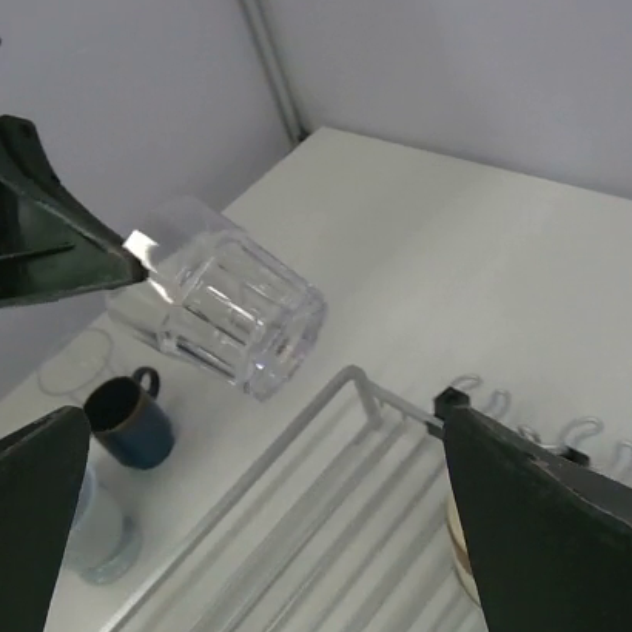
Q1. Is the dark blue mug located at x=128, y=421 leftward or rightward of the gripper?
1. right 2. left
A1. 2

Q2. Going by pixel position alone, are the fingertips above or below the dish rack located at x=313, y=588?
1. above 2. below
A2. 1

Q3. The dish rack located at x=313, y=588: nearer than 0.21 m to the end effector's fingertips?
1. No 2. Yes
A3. 1

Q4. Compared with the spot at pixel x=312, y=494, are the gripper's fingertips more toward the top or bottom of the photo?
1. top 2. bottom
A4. 1

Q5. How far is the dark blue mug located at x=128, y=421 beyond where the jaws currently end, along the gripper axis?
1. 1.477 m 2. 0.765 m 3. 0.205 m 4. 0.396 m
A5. 3

